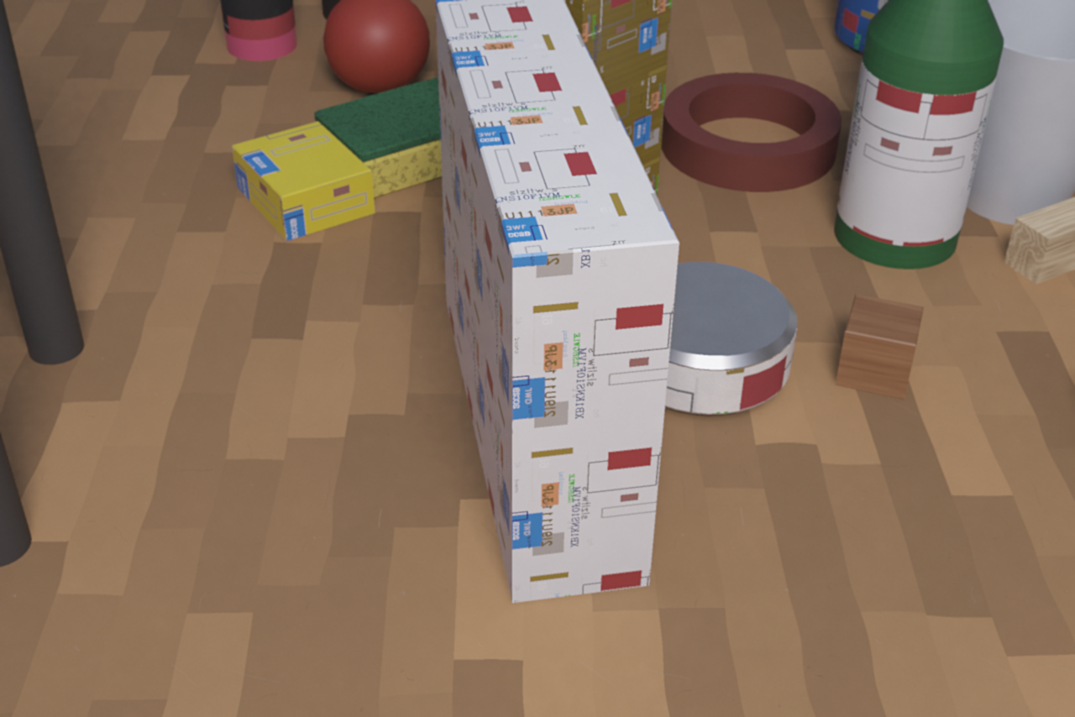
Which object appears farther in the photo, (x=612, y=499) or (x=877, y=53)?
(x=877, y=53)

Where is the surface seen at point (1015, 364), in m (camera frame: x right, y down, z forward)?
(0.235, 0.003, 0.683)

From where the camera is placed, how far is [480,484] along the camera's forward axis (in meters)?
0.61

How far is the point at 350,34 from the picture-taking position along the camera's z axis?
0.86 meters

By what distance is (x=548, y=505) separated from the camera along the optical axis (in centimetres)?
52.6

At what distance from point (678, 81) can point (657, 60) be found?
200mm

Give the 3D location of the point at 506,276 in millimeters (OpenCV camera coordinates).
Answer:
(-11, -28, 475)

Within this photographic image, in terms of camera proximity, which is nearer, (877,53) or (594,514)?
(594,514)

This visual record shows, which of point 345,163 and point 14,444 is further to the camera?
point 345,163

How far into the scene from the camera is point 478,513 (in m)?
0.60

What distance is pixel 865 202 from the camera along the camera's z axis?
2.417 ft

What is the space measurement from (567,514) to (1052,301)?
1.101 ft

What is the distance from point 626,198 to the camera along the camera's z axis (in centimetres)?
48.3

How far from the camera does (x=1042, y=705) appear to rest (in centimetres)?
51.9

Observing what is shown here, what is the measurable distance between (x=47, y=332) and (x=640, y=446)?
312 millimetres

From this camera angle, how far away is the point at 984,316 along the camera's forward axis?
0.71m

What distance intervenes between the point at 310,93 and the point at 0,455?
419mm
